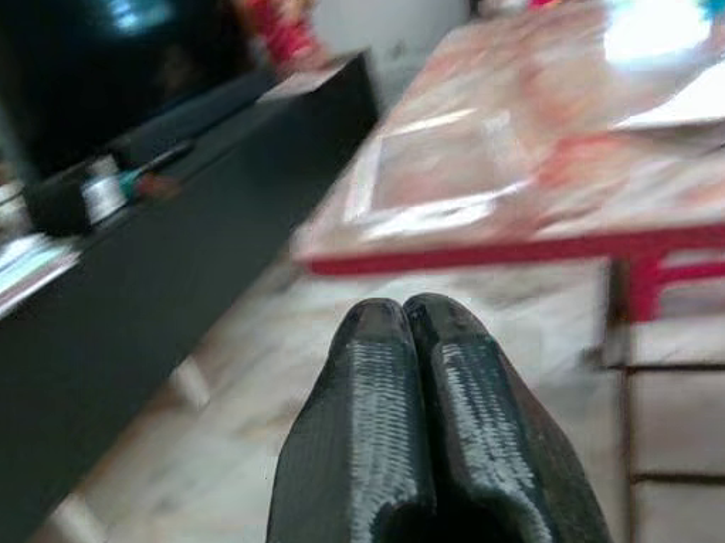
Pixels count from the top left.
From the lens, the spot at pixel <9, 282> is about 85.2 centimeters away.
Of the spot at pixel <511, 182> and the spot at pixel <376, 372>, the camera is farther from the spot at pixel <511, 182>.
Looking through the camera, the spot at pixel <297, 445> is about 6.5 centimeters away.
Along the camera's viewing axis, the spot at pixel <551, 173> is 38.8 centimeters out.
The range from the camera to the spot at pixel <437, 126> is 53.4 centimeters.
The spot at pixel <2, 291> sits 84.1 centimeters from the camera.
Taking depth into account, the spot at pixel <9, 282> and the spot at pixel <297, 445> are 94.2 centimeters apart.
